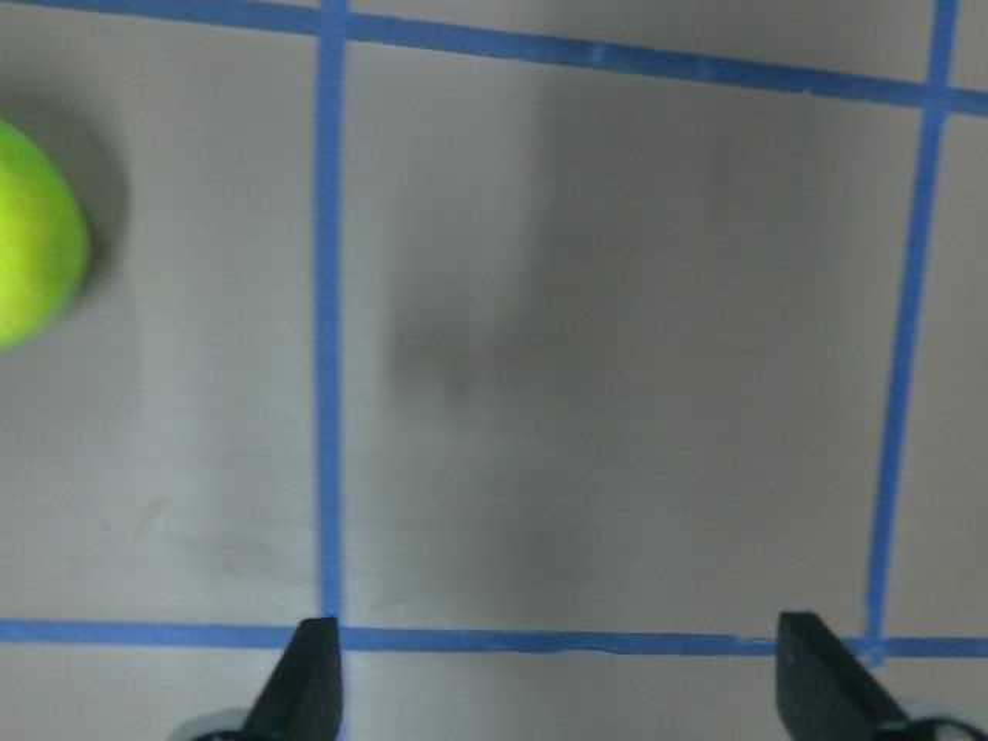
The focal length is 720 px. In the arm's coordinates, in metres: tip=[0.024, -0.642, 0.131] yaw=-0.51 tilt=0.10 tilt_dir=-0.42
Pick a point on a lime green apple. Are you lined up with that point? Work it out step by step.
Lime green apple: pixel (42, 223)
Where the gripper would land: (497, 480)
Offset right in the picture ≈ -0.143 m
Offset up in the picture ≈ 0.101 m
Picture right, in the arm's axes = (cos(yaw), sin(yaw)) = (cos(-0.51), sin(-0.51)) = (0.873, -0.488)
Picture up, in the arm's axes = (-sin(yaw), cos(yaw)) = (0.488, 0.873)
Move = offset right × picture right + offset up × picture up = -0.143 × (0.873, -0.488) + 0.101 × (0.488, 0.873) = (-0.076, 0.158) m
New position = tip + move = (0.024, -0.642) + (-0.076, 0.158) = (-0.052, -0.484) m
Distance to move = √((-0.076)² + 0.158²) = 0.175 m
Lined up (within 0.02 m)? 0.175 ≥ 0.02, so no
